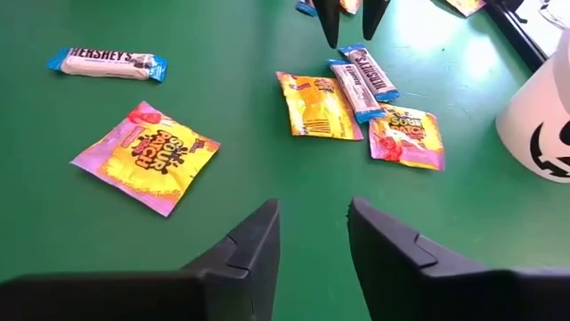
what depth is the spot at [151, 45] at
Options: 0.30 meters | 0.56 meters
0.30 meters
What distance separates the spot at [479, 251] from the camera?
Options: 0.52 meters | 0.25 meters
0.25 meters
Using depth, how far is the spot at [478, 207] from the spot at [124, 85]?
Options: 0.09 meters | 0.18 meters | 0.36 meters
0.36 meters
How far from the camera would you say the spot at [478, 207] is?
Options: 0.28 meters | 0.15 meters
0.28 meters
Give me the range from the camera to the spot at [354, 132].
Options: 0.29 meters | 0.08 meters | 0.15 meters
0.29 meters
